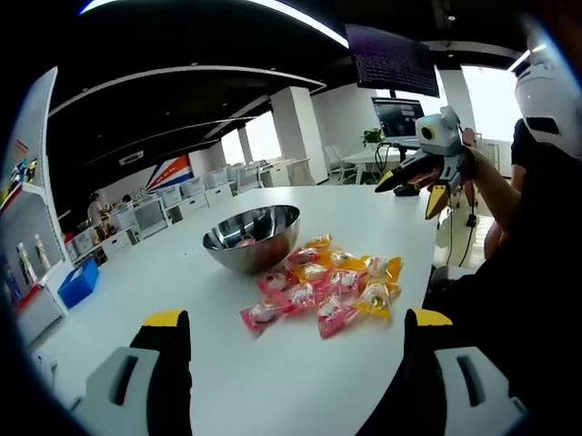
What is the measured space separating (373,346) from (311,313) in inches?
3.83

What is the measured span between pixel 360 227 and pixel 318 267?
0.607 ft

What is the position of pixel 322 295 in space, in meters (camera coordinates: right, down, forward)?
(0.034, 0.102, 0.248)

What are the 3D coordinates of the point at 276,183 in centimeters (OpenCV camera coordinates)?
(-34.9, -63.8, 313.5)

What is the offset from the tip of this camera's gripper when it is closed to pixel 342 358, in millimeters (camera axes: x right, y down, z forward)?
(50, 97, 39)

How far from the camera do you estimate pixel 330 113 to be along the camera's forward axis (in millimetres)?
4442

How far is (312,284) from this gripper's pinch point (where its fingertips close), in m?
0.159

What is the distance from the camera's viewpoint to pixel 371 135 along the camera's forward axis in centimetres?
246.5

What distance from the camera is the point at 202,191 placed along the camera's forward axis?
2304mm

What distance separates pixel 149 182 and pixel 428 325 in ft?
27.842

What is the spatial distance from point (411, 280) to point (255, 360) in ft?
0.792

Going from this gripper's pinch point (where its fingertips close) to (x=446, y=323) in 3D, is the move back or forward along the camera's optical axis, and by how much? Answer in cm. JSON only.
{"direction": "back", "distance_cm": 6.0}

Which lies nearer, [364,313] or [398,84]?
[364,313]

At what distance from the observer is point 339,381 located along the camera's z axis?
137mm

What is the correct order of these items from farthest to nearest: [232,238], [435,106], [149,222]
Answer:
[435,106], [149,222], [232,238]

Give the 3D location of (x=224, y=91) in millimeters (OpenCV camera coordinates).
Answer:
(-1565, -2763, 3158)

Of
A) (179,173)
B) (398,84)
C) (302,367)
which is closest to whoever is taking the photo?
(302,367)

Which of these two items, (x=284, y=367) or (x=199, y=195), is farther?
(x=199, y=195)

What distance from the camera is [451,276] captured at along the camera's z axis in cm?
31.5

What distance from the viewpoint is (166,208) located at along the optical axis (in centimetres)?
193.7

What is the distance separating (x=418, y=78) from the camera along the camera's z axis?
0.639 meters

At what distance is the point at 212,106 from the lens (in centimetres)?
375.3

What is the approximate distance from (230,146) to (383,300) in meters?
6.652

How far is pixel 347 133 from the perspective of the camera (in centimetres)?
442.0

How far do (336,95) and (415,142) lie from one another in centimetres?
451.7

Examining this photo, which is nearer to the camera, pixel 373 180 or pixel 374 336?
pixel 374 336

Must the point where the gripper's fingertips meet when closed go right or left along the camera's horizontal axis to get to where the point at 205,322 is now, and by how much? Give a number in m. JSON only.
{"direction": "left", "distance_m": 0.143}
